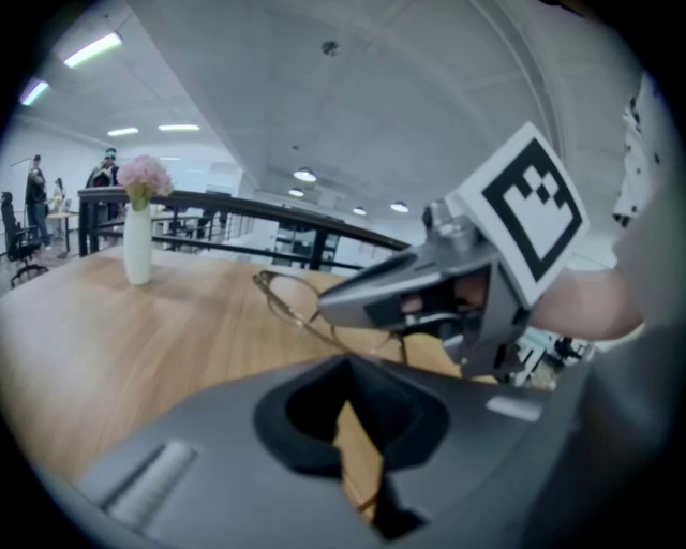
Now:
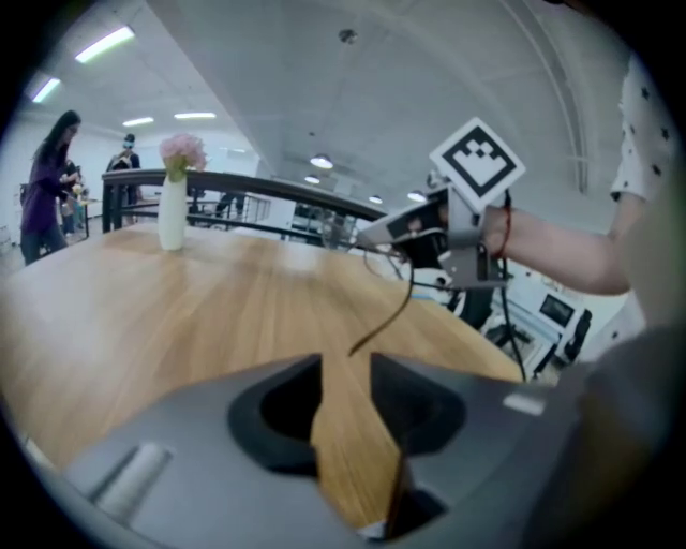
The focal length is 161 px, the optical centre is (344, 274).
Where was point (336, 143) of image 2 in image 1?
[319, 156]
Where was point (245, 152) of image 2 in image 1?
[230, 164]
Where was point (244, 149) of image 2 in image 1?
[229, 161]
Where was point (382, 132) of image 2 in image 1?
[364, 145]
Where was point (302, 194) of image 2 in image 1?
[283, 214]
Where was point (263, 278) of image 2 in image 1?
[234, 318]
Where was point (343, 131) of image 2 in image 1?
[326, 144]
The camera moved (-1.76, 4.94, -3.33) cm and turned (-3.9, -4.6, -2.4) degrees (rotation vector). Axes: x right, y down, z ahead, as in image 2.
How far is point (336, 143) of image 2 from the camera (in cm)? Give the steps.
Same point in image 1: (319, 156)
Lens distortion: too large to triangulate
Estimated depth ≈ 342.4 cm
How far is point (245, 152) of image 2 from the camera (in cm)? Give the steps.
Same point in image 1: (230, 164)
Lens distortion: too large to triangulate
Estimated depth ≈ 340.6 cm
